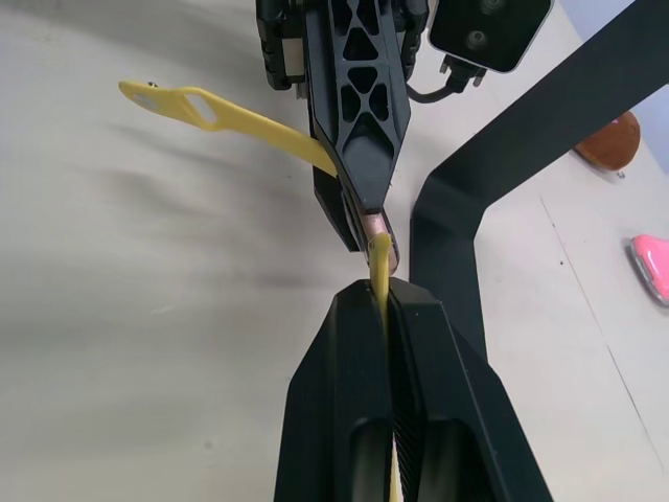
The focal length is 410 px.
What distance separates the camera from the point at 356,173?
0.392ft

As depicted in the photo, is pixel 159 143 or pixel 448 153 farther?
pixel 448 153

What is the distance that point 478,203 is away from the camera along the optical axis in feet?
0.958

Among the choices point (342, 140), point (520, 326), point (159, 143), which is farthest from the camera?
point (520, 326)

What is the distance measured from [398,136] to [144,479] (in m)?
0.131

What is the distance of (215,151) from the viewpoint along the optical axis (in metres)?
0.207

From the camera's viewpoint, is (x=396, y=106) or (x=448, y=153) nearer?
(x=396, y=106)

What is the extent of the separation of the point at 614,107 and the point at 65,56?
27.5 centimetres

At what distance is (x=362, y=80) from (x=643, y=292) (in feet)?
1.314

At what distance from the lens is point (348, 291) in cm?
8.4

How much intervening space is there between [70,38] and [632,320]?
0.443 m

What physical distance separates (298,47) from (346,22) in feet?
0.103

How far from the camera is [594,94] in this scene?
212 mm

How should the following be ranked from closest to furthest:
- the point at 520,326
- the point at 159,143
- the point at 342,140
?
1. the point at 342,140
2. the point at 159,143
3. the point at 520,326

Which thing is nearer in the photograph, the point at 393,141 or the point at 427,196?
the point at 393,141

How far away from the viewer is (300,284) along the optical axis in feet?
0.636

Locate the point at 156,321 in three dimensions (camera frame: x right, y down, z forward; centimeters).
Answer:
(-6.5, 2.6, 15.3)

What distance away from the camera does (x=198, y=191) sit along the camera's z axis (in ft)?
0.624

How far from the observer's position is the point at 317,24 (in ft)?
0.432

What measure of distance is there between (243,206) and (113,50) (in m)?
0.103

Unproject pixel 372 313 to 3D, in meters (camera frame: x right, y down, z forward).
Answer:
(0.007, 0.011, 0.076)

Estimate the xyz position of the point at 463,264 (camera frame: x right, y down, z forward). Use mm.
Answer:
(82, 9, 262)

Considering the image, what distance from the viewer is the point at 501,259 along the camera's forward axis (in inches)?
11.63
